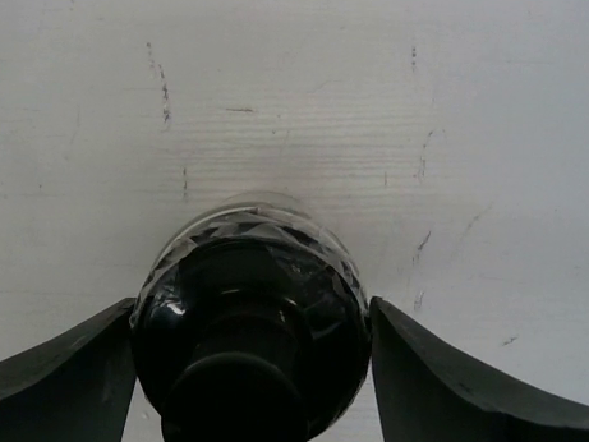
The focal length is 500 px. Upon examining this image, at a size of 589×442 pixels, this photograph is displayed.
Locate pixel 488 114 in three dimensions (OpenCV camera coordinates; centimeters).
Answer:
(8.3, -4.5, 21.9)

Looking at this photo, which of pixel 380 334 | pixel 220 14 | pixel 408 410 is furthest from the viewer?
pixel 220 14

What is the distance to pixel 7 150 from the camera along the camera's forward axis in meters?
0.214

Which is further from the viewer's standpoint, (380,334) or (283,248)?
(380,334)

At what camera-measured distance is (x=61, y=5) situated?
20.9 cm

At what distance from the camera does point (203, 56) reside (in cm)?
21.3

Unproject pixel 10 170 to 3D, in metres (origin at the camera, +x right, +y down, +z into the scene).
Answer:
(-0.124, -0.022, 0.215)

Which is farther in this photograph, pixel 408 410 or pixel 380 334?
pixel 380 334

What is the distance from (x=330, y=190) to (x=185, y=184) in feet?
0.206

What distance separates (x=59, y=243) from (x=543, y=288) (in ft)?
0.714

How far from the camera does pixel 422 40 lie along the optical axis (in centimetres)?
21.5

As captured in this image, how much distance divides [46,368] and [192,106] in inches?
5.81

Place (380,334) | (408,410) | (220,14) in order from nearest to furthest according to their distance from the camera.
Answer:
(408,410)
(380,334)
(220,14)

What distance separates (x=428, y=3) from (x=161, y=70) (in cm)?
11.5

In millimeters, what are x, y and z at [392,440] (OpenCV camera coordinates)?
(24, 54, 119)

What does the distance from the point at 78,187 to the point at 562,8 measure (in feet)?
0.717

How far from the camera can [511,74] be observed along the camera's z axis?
0.714ft

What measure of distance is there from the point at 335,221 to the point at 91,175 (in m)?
0.108

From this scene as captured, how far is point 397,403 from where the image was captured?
0.115 m

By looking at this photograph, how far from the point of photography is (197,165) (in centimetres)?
21.7

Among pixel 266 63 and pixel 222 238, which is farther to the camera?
pixel 266 63

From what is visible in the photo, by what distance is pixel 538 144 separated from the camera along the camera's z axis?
0.724 ft

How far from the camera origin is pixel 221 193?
8.59 inches
